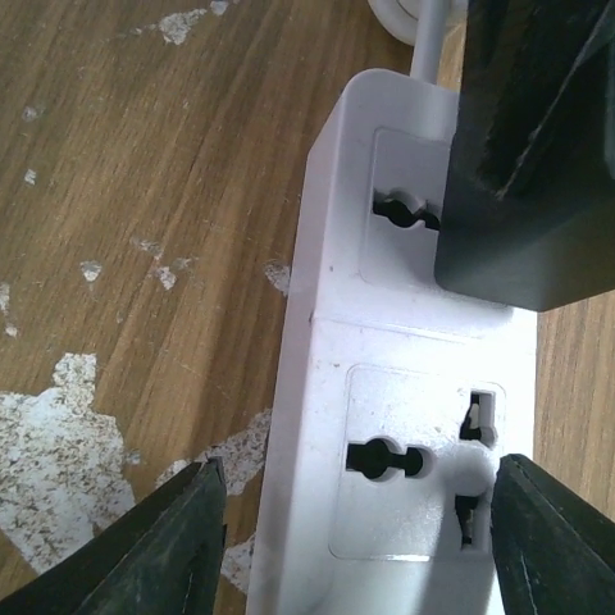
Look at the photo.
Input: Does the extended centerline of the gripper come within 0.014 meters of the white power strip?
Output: No
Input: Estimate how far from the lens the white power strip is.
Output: ~0.094 meters
